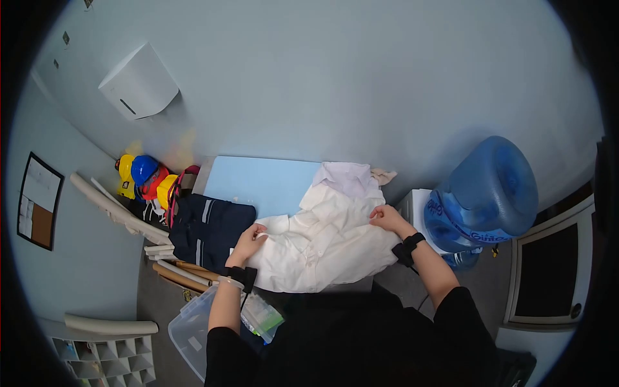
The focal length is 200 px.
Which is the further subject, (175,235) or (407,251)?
(175,235)

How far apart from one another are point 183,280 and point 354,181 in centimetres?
152.2

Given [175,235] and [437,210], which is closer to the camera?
[437,210]

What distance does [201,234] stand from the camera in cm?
65.5

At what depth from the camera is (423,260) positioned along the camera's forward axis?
0.37m

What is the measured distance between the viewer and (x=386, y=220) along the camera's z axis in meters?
0.50

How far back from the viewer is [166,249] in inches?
54.43

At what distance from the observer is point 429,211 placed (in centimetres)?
55.7

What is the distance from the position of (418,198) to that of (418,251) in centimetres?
35.8

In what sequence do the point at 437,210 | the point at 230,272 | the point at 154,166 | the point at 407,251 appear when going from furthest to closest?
the point at 154,166 → the point at 230,272 → the point at 437,210 → the point at 407,251

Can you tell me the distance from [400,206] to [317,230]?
1.484 ft

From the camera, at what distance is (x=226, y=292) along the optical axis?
359 mm

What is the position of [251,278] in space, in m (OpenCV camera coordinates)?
(-0.147, 0.231, 0.452)

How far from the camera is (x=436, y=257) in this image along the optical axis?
0.35 metres

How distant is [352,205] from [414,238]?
246 millimetres

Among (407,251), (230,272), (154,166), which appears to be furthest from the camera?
(154,166)

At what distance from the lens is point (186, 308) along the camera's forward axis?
0.56 meters

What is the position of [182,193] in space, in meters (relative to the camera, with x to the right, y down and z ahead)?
(-0.648, 0.028, 0.865)

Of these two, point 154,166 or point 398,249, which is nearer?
point 398,249

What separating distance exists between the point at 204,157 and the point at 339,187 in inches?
26.56

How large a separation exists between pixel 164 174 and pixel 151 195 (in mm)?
196

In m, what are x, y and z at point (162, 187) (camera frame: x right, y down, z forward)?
(-0.877, 0.000, 0.951)

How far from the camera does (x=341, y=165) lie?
753 millimetres
